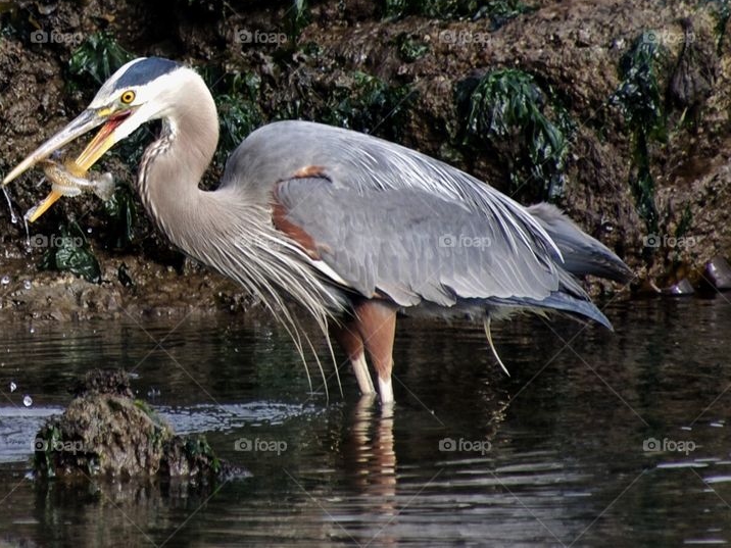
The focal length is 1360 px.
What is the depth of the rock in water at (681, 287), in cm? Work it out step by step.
Endpoints: (664, 291), (693, 287)
True size ≈ 24.0 cm
Size in the image = sqrt((693 - 664)^2 + (291 - 287)^2) = 29 px
Depth = focal length * true size / size in the image = 1360 * 24.0 / 29 = 1125.5 cm
